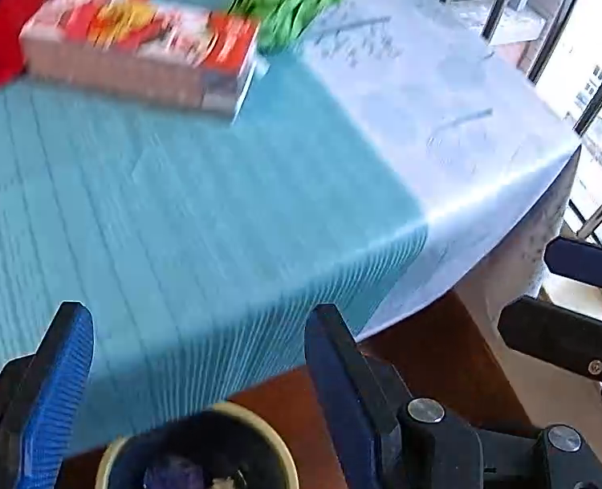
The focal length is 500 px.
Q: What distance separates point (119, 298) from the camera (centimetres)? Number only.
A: 20.5
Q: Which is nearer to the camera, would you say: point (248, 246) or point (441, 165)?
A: point (248, 246)
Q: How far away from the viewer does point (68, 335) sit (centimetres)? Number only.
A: 9.6
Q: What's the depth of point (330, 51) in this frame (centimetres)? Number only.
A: 31.7
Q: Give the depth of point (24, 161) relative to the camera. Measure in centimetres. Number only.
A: 22.7
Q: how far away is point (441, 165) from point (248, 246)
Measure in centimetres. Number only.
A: 13.0
